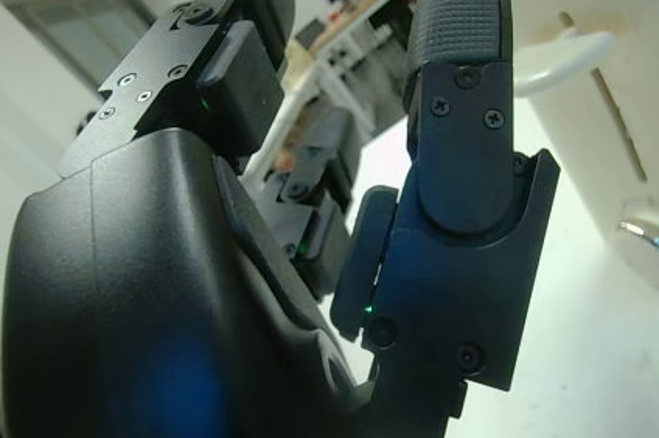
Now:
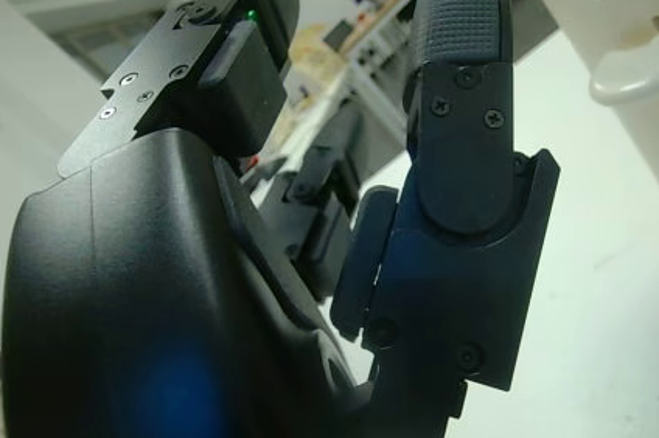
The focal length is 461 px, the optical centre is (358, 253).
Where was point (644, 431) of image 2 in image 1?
[548, 419]
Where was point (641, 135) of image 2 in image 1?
[555, 133]
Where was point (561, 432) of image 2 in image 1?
[475, 420]
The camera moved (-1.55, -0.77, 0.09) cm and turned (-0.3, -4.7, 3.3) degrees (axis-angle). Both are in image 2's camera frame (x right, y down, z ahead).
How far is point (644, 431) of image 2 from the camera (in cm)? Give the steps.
Match in image 1: (548, 419)
Lens distortion: small
Without the rotation = (548, 419) rotated by (0.3, 4.7, -3.3) degrees = (603, 410)
Shift in x = 603 - 644 = -41 px
Pixels from centre = 603 - 358 = 245 px
Depth = (focal length · move right - pixels from centre · move ahead) / shift = (461 · (-1.55) - 245 · 0.09) / (-41) = (-714.55 - 22.05) / (-41) = -736.6 / (-41) = 18.0 cm
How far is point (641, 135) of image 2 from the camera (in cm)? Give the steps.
Match in image 1: (555, 133)
Lens distortion: small
Without the rotation = (555, 133) rotated by (0.3, 4.7, -3.3) degrees = (594, 113)
Shift in x = 594 - 641 = -47 px
Pixels from centre = 594 - 358 = 236 px
Depth = (focal length · move right - pixels from centre · move ahead) / shift = (461 · (-1.55) - 236 · 0.09) / (-47) = (-714.55 - 21.24) / (-47) = -735.79 / (-47) = 15.7 cm
